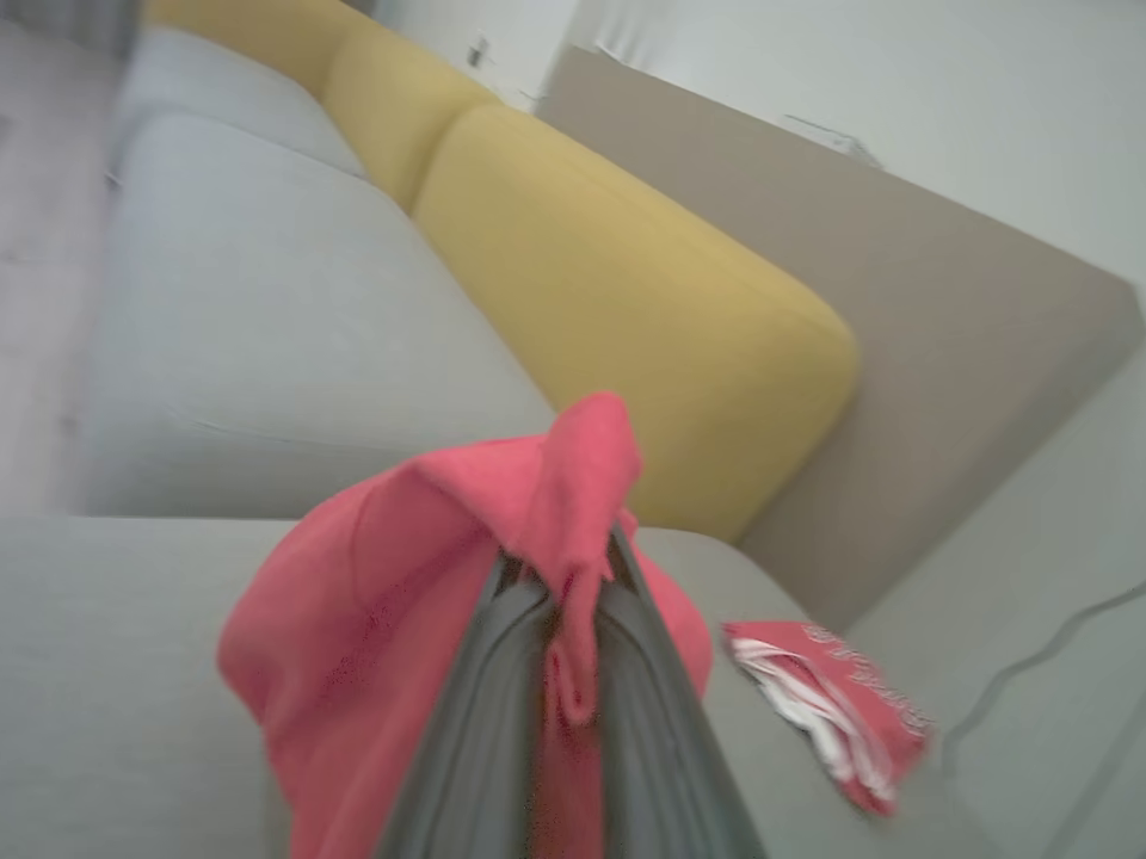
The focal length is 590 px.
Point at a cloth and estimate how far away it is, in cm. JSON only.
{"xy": [819, 681], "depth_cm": 54.5}
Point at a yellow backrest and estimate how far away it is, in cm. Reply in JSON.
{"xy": [289, 34], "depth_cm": 214.8}
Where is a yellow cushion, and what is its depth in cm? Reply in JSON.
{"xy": [639, 308], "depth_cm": 87.6}
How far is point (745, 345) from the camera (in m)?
0.754
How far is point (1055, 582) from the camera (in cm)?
92.6
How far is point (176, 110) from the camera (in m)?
1.235
